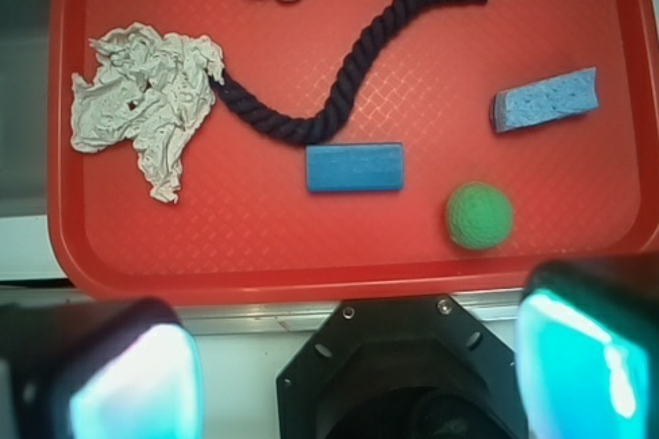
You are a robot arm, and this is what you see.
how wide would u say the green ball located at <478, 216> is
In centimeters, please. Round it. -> 4 cm.
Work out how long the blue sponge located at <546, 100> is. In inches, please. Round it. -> 3 in.
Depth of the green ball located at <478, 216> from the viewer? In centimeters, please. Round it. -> 26 cm.
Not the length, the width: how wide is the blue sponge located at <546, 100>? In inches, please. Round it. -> 1 in.
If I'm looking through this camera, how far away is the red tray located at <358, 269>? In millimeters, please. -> 287 mm.
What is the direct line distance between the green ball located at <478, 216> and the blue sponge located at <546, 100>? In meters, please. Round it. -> 0.09 m.
